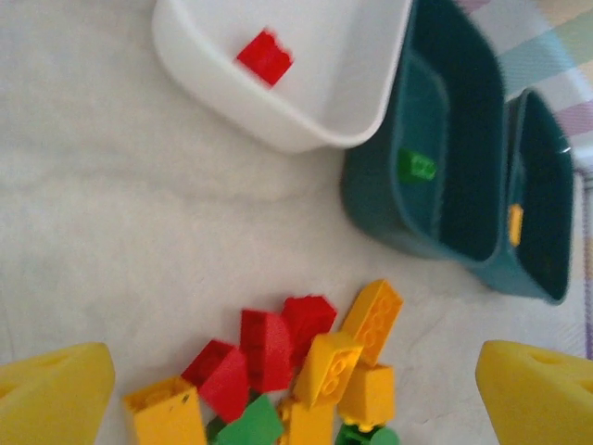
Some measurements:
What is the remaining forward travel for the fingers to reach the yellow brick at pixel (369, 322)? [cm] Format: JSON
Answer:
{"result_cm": 15.5}
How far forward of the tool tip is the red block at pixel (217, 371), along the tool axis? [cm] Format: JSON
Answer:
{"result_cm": 7.5}
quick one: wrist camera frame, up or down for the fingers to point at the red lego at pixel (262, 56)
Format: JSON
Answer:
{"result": "up"}
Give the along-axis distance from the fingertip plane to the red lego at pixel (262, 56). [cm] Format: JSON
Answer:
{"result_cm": 21.0}
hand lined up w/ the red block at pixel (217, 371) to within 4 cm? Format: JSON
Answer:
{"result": false}
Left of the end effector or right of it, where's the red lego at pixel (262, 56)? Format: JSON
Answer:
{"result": "left"}
